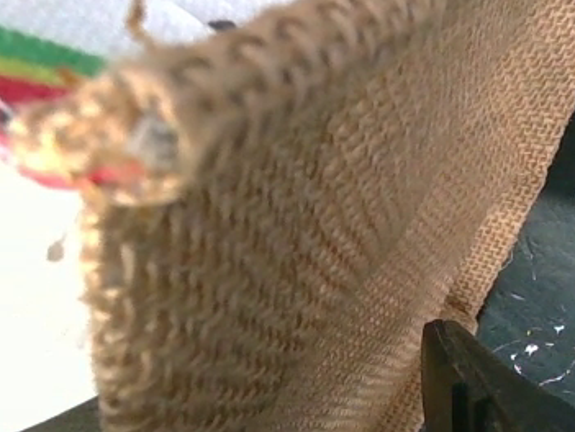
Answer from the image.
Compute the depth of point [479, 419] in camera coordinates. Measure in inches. 3.3 in
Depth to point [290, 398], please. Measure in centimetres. 9.7 cm
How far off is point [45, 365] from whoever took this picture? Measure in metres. 0.171 m
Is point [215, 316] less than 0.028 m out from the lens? No
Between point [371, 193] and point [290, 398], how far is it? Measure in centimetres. 3.3 cm
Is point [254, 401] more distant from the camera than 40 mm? Yes
